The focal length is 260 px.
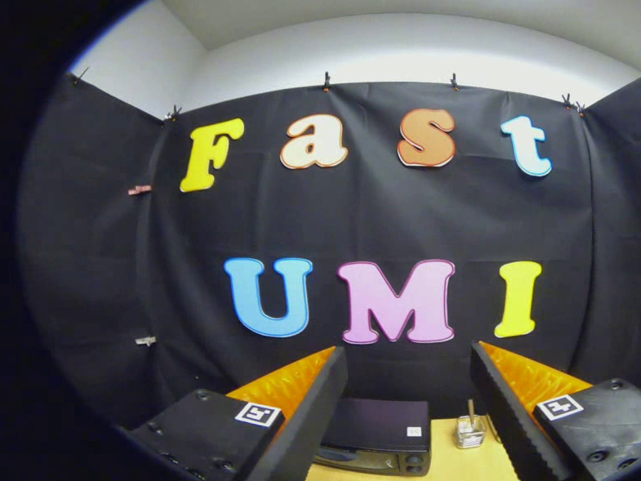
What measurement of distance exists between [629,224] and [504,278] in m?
0.53

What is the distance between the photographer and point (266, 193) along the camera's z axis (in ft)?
2.73

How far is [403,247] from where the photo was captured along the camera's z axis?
28.22 inches

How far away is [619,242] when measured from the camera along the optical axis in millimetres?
424

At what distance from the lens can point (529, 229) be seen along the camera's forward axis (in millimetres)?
607

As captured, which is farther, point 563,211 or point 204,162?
point 204,162

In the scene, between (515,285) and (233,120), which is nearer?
(515,285)

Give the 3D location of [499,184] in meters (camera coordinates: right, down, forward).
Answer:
(0.523, -0.197, 0.636)

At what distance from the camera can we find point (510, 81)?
2.232 feet

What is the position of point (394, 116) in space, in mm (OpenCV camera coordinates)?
(207, -451, 721)

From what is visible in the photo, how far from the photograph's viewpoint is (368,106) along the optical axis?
746mm

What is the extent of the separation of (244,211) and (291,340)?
1.638 ft

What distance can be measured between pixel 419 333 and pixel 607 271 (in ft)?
2.31

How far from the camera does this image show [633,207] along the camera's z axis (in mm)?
363

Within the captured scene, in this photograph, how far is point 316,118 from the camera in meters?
0.79

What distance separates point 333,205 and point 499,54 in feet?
3.70
